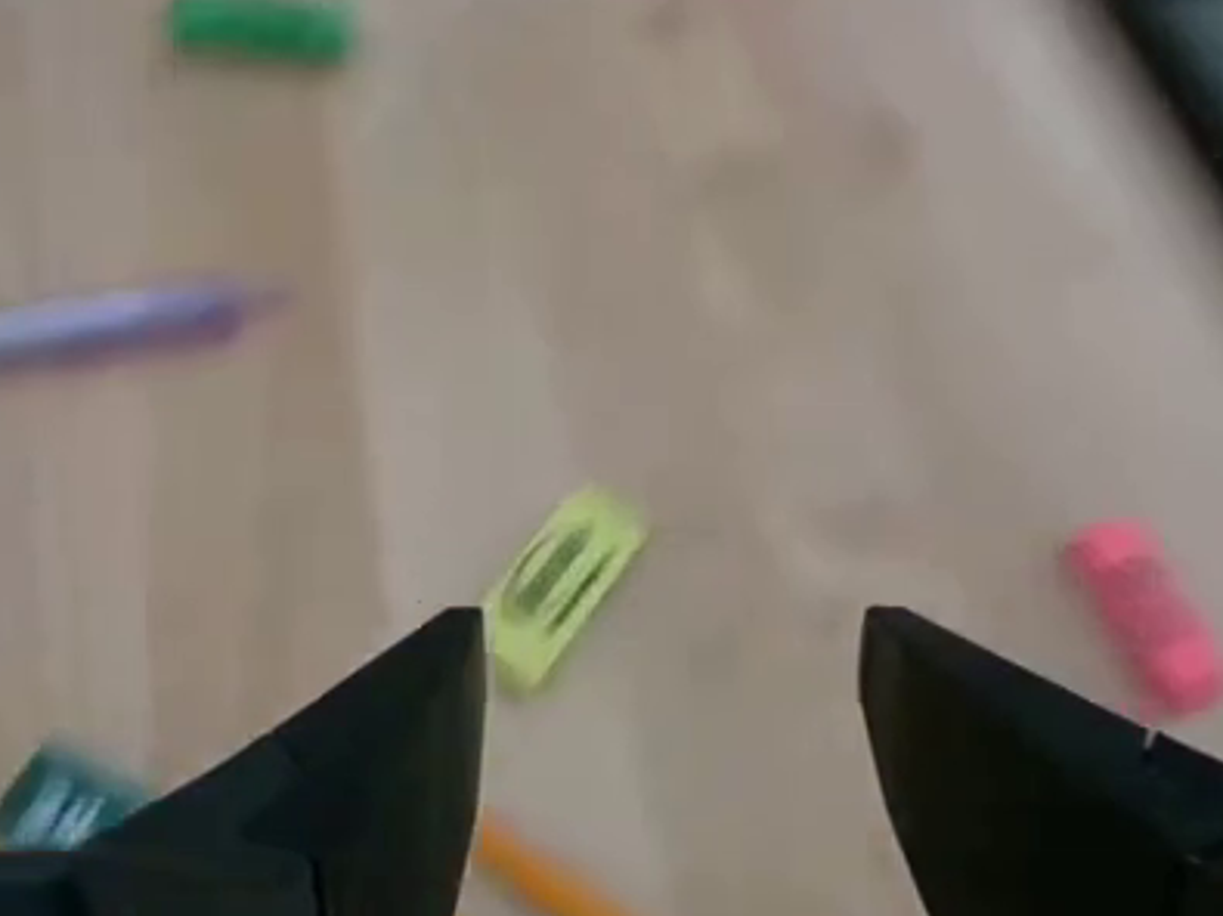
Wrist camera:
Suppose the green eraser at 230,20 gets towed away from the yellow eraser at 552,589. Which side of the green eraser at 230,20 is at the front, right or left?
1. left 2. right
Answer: 1. left
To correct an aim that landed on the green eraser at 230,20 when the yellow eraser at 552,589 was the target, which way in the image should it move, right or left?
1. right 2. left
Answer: 1. right
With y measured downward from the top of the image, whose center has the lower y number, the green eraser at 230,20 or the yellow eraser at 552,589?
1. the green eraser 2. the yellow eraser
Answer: 1. the green eraser
